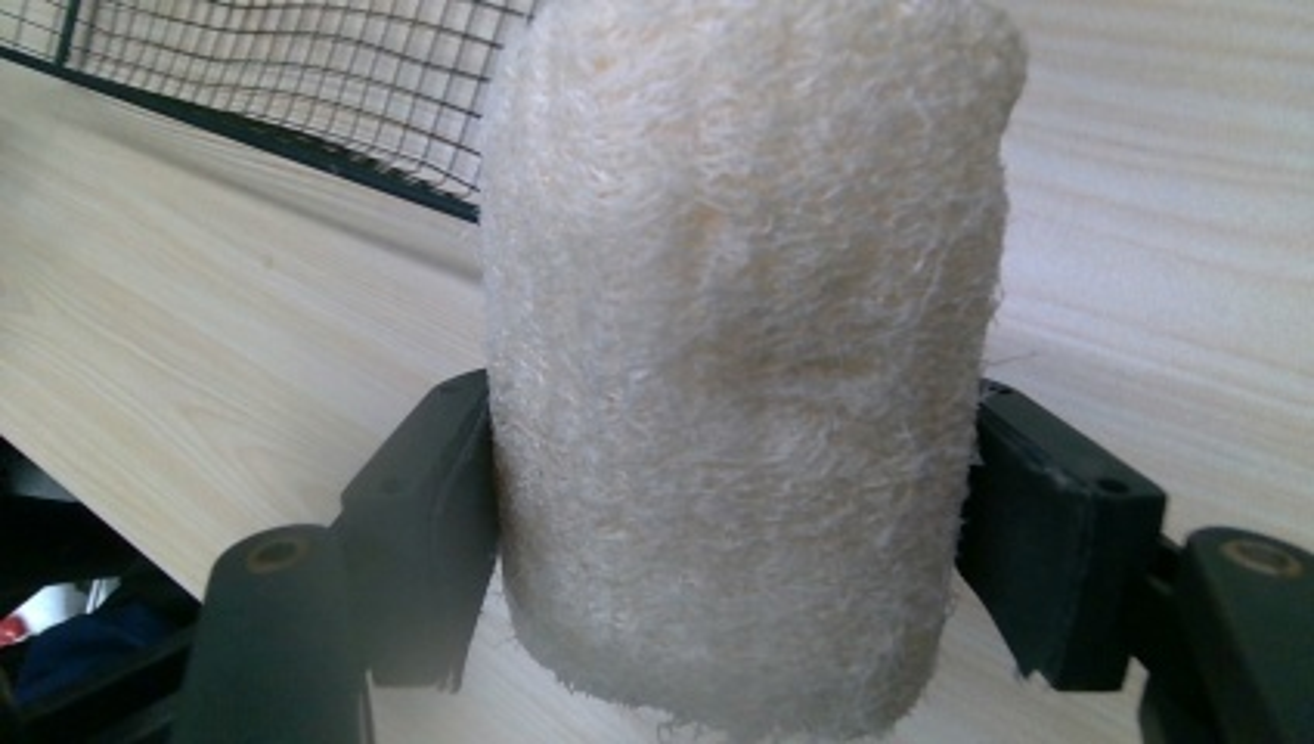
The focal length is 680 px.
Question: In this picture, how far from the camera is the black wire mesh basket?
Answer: 10.4 inches

